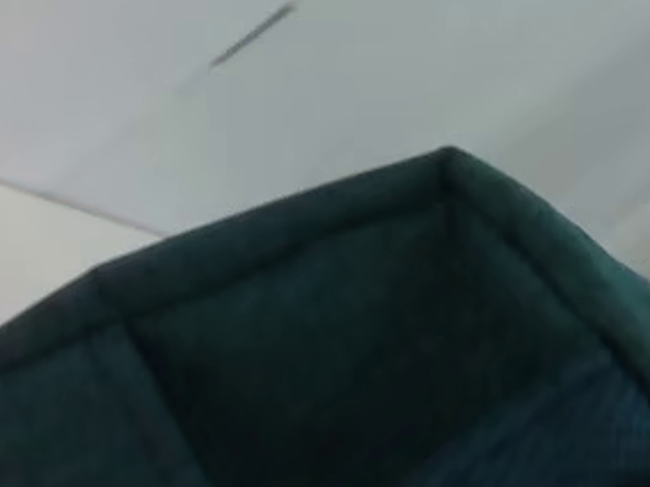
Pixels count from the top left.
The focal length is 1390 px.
### Which is further into the scene, the spot at pixel (x=14, y=131) or the spot at pixel (x=504, y=149)?
Options: the spot at pixel (x=14, y=131) | the spot at pixel (x=504, y=149)
the spot at pixel (x=504, y=149)

### Work out how far the spot at pixel (x=548, y=161) is from the camera's viewpoint.
Options: 502.2cm | 104.7cm | 47.8cm | 229.3cm
104.7cm

### Range to the spot at pixel (x=60, y=275)?
Options: 62.9cm | 38.9cm
62.9cm

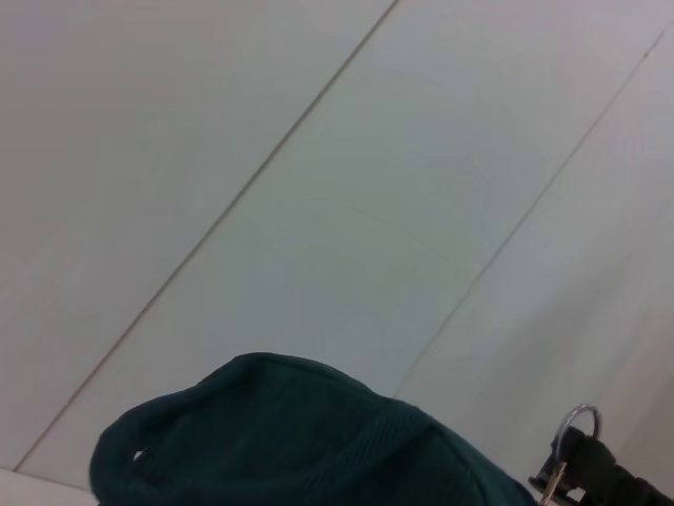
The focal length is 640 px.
### Which is further into the scene, the spot at pixel (x=47, y=241) or the spot at pixel (x=264, y=255)?
Options: the spot at pixel (x=47, y=241) | the spot at pixel (x=264, y=255)
the spot at pixel (x=264, y=255)

### Work out how far the spot at pixel (x=16, y=391) is from the camera's viewpoint.
Options: 44.7cm | 97.9cm
44.7cm

### Range to the spot at pixel (x=142, y=384)?
Options: 52.0cm | 106.5cm
52.0cm

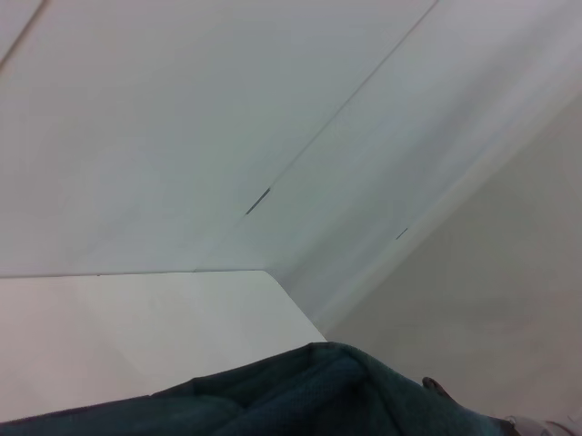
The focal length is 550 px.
### Which is further into the scene, the spot at pixel (x=357, y=230) or the spot at pixel (x=210, y=207)?
Options: the spot at pixel (x=210, y=207) | the spot at pixel (x=357, y=230)
the spot at pixel (x=357, y=230)

### Work out how far the spot at pixel (x=303, y=256) is from the camera's viewpoint.
Options: 99.1cm | 371.7cm | 154.0cm | 239.2cm
99.1cm

### Range to the spot at pixel (x=540, y=85)?
Options: 222.9cm | 34.1cm | 119.2cm | 63.7cm
119.2cm

